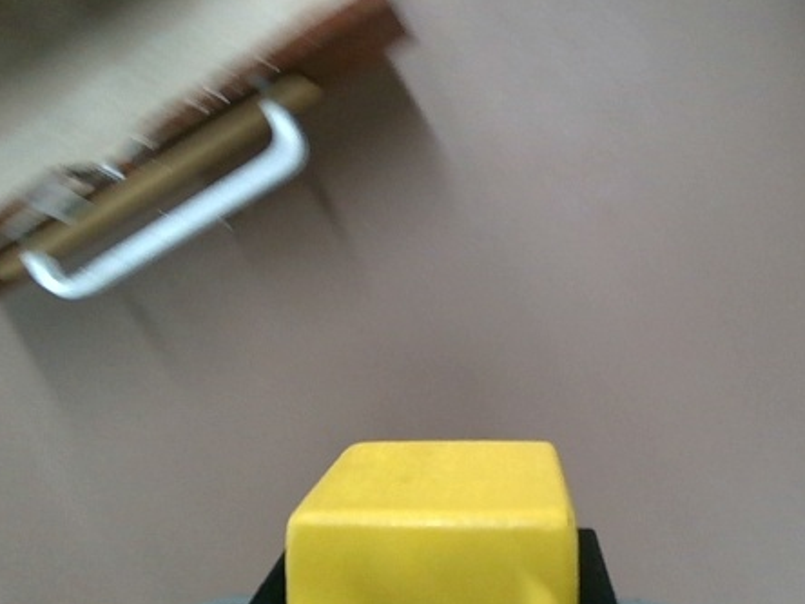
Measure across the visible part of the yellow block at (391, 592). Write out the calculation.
Actual size ~ 4.9 cm
Endpoints: (289, 592), (575, 592)
Size in pixels = 575 - 289 = 286 px
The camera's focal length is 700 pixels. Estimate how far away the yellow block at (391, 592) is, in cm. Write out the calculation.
Distance from the camera = focal length * actual size / size in pixels = 700 * 4.9 / 286 = 12.0 cm
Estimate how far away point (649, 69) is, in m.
0.502
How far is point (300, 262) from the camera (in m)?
0.526
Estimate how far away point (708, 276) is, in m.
0.508
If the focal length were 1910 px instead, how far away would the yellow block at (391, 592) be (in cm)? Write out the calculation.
Distance from the camera = focal length * actual size / size in pixels = 1910 * 4.9 / 286 = 32.7 cm
